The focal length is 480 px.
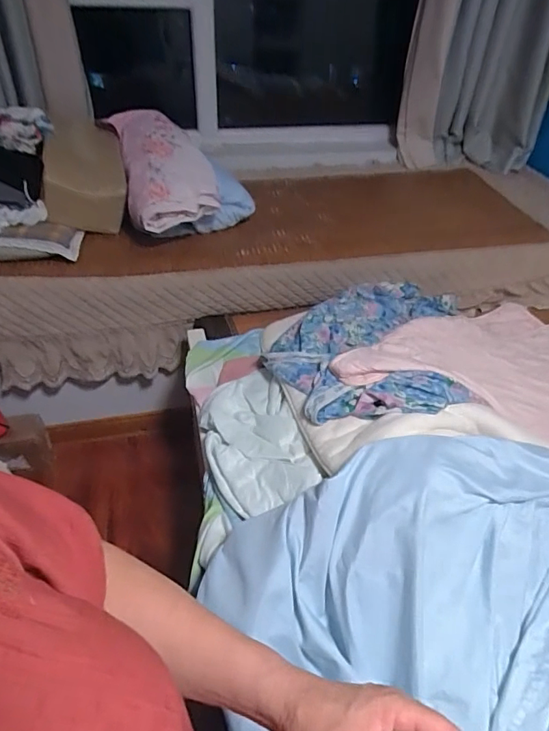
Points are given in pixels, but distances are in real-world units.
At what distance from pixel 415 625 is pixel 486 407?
454 mm

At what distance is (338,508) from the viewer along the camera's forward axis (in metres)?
0.763

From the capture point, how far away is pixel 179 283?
51.41 inches

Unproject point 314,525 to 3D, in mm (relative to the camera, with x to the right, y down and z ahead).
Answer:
(64, 256, 766)

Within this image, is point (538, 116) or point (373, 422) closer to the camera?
point (373, 422)

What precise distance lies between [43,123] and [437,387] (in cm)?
129.8

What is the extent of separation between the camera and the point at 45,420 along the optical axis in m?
1.600

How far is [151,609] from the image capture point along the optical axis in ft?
1.249

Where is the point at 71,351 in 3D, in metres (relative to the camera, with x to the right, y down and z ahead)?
(-0.580, -0.041, 1.371)

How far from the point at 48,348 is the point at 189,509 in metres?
0.698

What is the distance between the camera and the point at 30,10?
1388 mm

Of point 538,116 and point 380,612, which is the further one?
point 538,116

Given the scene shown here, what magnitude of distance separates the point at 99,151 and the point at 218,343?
721 mm

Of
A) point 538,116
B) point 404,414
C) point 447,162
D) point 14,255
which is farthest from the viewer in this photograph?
point 447,162

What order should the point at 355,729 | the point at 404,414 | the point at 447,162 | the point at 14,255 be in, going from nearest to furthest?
the point at 355,729, the point at 404,414, the point at 14,255, the point at 447,162

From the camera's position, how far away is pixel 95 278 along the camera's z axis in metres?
1.257

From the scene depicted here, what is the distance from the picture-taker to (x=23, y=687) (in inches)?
8.69

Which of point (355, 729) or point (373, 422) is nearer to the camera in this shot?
point (355, 729)

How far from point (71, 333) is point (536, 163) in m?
1.819

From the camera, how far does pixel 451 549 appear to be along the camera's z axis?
2.446 feet

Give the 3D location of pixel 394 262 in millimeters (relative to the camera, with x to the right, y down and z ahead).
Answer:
(356, -307, 1413)

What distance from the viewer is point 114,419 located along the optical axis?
164.8 centimetres

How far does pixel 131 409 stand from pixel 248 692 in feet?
4.520
